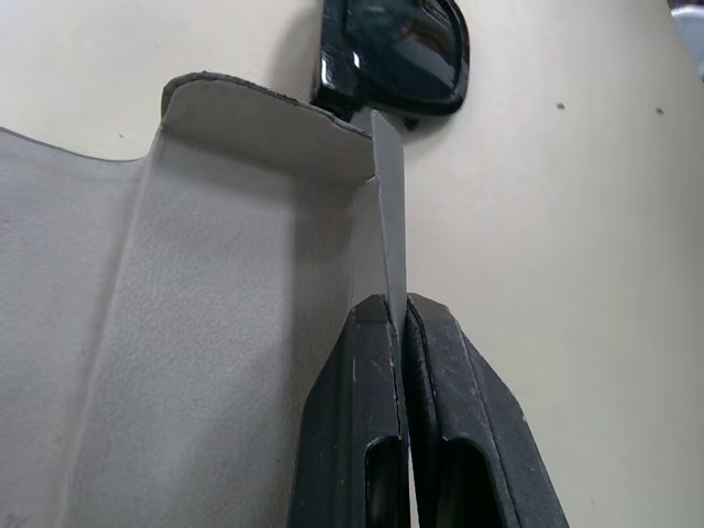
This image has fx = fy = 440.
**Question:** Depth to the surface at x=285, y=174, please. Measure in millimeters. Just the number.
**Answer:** 126

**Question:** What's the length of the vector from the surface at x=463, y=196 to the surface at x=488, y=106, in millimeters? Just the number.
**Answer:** 40

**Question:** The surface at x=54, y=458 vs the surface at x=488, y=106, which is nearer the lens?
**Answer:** surface at x=54, y=458

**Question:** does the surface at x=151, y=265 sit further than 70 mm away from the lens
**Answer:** yes

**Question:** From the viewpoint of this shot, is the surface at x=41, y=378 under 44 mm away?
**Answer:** no

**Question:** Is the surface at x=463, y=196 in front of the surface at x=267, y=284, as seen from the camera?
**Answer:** no

